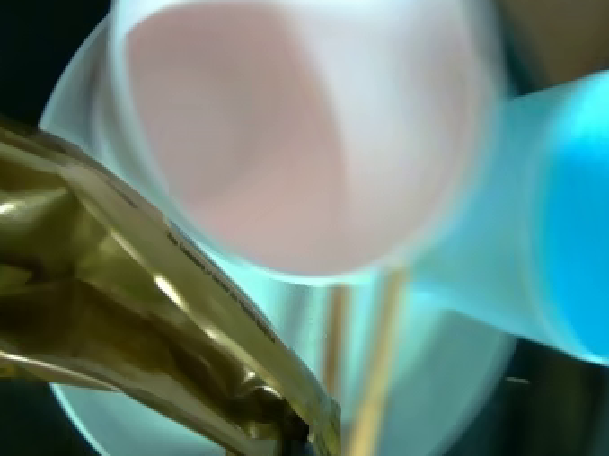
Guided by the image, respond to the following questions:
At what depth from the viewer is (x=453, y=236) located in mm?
162

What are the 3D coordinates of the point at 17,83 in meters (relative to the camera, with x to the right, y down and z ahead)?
(-0.080, -0.040, 0.162)

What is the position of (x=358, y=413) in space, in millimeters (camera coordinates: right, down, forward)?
(17, 60, 185)

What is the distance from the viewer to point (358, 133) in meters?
0.136

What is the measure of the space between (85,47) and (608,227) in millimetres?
165

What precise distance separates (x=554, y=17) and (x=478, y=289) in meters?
0.184

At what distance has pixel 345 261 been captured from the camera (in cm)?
11.5

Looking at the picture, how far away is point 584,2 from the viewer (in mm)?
294

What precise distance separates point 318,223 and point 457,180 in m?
0.031

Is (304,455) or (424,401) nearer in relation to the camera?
(304,455)

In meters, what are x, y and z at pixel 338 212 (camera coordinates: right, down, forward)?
(0.007, -0.003, 0.124)

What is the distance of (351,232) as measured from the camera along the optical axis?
121 mm

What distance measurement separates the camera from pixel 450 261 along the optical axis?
16.6 cm

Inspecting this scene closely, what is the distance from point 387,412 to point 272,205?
0.450 ft

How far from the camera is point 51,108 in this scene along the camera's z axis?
6.36 inches

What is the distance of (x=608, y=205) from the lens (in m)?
0.184

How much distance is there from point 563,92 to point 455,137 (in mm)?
43

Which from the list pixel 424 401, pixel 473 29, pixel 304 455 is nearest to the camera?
pixel 304 455

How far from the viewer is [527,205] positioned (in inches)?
5.45

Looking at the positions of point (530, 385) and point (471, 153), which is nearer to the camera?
point (471, 153)

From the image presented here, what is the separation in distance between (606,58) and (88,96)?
0.261 m

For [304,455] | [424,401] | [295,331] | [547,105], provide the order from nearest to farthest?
[304,455] < [547,105] < [295,331] < [424,401]

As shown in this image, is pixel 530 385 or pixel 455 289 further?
pixel 530 385
